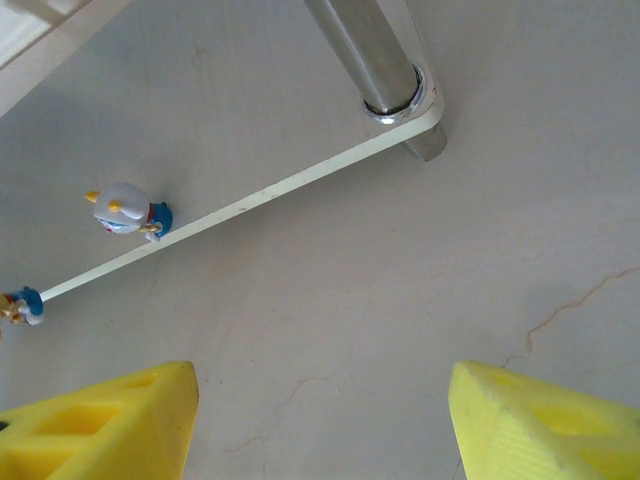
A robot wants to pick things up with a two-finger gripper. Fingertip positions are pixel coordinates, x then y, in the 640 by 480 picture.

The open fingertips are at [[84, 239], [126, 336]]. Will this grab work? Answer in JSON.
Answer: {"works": false, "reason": "misses"}

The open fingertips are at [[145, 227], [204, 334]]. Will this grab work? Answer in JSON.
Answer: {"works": false, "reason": "finger_hits_object"}

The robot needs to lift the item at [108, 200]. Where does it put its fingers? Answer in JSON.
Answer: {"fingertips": [[148, 163], [150, 272]]}

